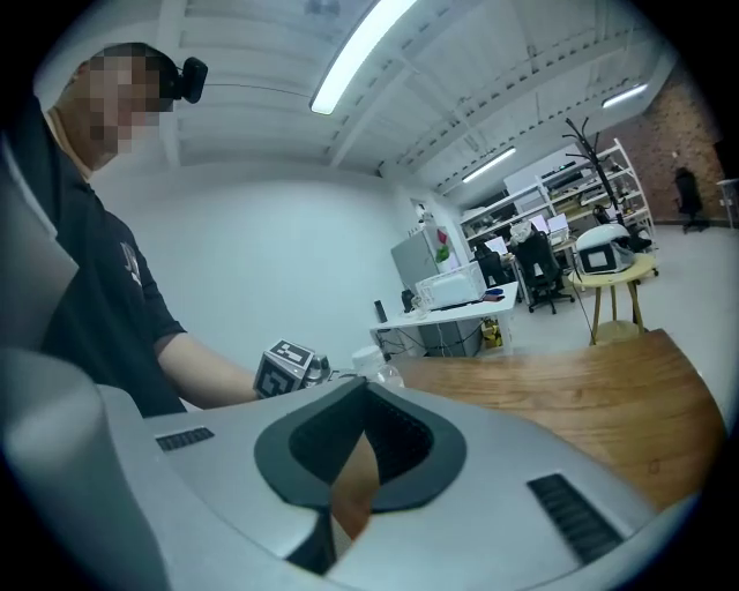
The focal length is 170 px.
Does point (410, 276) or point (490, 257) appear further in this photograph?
point (490, 257)

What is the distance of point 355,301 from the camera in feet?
5.61

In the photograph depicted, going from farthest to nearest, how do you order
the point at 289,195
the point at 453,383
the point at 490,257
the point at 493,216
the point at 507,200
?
the point at 493,216, the point at 507,200, the point at 490,257, the point at 289,195, the point at 453,383

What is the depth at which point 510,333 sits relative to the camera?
1818 mm

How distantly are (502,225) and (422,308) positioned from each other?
3234 mm

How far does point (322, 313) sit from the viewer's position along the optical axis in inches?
59.01

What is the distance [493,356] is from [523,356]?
4.865 feet

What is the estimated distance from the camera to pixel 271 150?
1.50 meters

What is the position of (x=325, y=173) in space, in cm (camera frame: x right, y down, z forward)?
(-55.0, -151.2, 188.3)

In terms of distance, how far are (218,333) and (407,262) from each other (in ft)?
6.38

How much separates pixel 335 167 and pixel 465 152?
2.62 metres

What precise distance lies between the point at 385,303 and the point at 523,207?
4775 mm

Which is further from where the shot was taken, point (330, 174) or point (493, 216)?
point (493, 216)

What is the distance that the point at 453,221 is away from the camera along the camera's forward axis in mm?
3707

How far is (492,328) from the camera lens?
1713mm

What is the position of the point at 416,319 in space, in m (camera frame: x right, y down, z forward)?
(0.381, 0.195, 1.383)

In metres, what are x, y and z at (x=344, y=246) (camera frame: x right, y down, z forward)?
(-0.259, -0.513, 1.789)

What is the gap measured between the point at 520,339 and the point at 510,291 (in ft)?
3.64

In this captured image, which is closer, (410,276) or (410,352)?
(410,352)

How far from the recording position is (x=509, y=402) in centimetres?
30.7

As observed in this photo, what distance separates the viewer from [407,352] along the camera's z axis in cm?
174.7

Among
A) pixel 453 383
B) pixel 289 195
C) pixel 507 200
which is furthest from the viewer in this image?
pixel 507 200

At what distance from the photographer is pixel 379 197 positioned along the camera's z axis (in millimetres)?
2318
